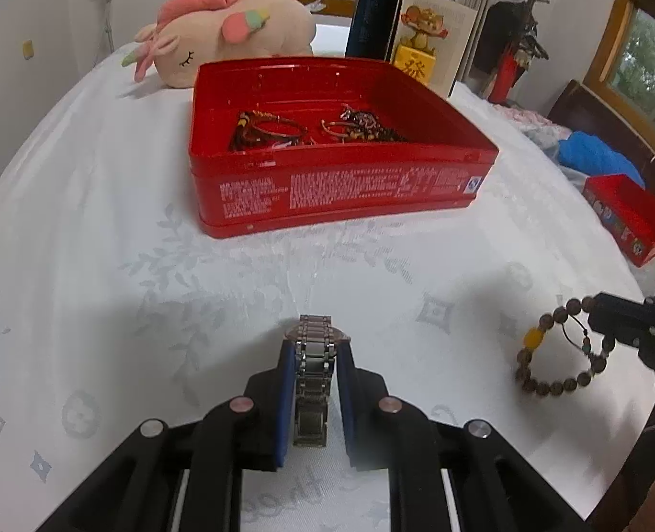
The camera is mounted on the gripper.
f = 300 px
Need to know how much deeper the open red tin at x=334, y=198 is than the silver metal watch at x=312, y=376.
(A) 3 centimeters
(B) 9 centimeters
(C) 5 centimeters
(B)

Need to know how much deeper the pink plush toy at x=229, y=36 is than the point at x=457, y=235.
(A) 1 centimeter
(B) 4 centimeters
(C) 2 centimeters
(D) 6 centimeters
(D)

Need to know how much deeper the point at x=102, y=80 is than the point at x=207, y=408.
(A) 45 centimeters
(B) 74 centimeters
(C) 28 centimeters
(D) 17 centimeters
(C)

Need to know how much deeper the point at x=487, y=238 is than the point at x=275, y=235.
(A) 2 centimeters
(B) 3 centimeters
(C) 1 centimeter
(D) 8 centimeters
(B)

Need to know how much deeper the point at x=412, y=50 is than the point at x=498, y=205.
(A) 16 centimeters
(B) 10 centimeters
(B)

Could you tell me how far apart the open red tin at x=334, y=198 and the pink plush toy at x=229, y=36 really are?
(A) 104 centimeters
(B) 32 centimeters
(C) 57 centimeters
(D) 18 centimeters
(B)

How far from the point at x=207, y=408 is the silver metal watch at x=312, y=376?
(A) 11 centimeters
(B) 7 centimeters
(B)

